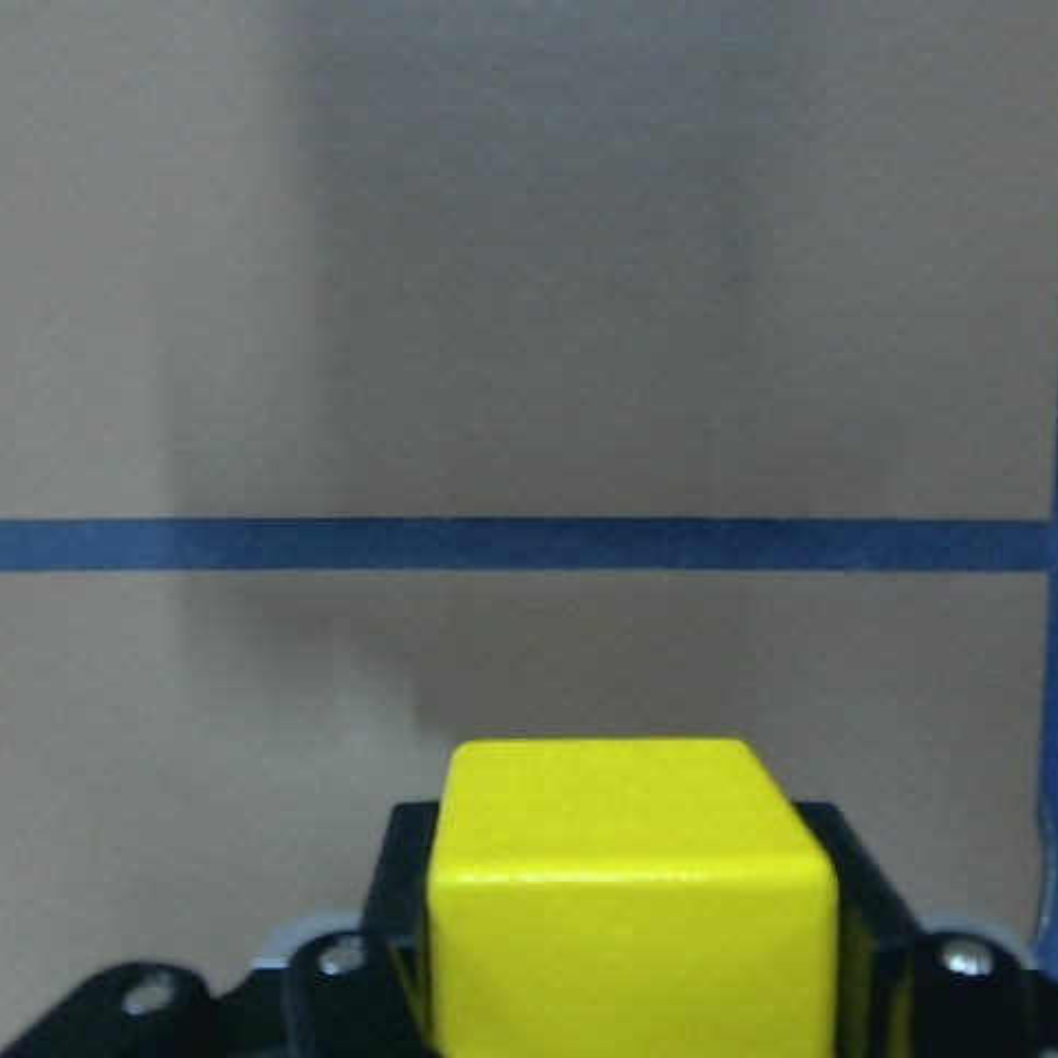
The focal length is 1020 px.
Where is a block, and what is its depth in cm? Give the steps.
Pixel: (633, 893)
Endpoints: (428, 898), (836, 898)
Apparent size = 836 − 428 = 408 px
Real size ≈ 5.0 cm
Distance = focal length × real size ÷ apparent size = 1020 × 5.0 ÷ 408 = 12.5 cm
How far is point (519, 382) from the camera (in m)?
0.192
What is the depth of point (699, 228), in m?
0.189
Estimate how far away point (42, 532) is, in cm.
19.5
